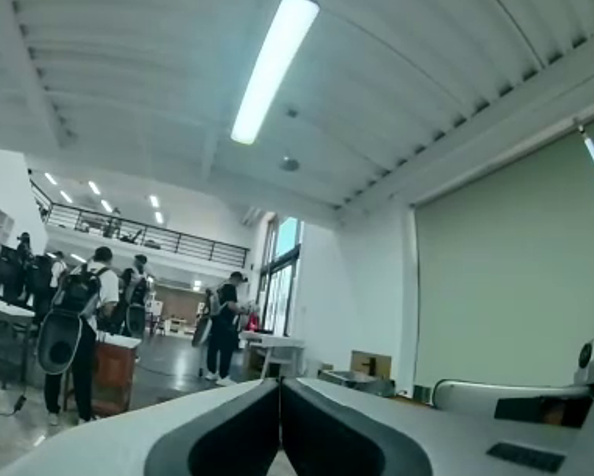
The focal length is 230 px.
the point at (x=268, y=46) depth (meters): 1.13
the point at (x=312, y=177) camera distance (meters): 2.81
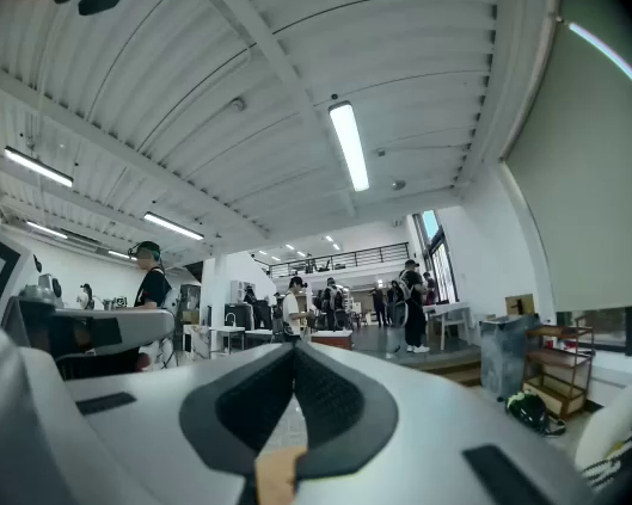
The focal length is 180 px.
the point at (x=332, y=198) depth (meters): 2.92
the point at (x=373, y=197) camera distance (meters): 2.97
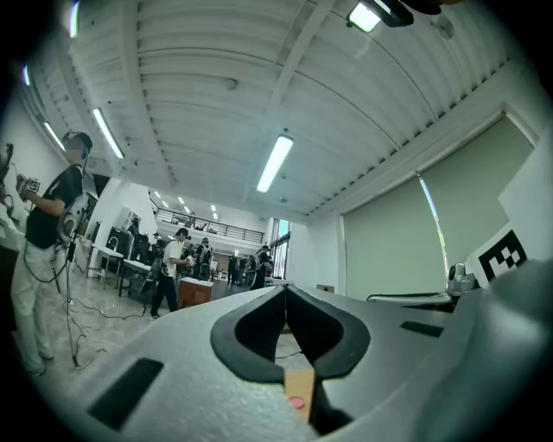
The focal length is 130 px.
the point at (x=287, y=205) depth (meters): 3.40
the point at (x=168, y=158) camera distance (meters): 1.99
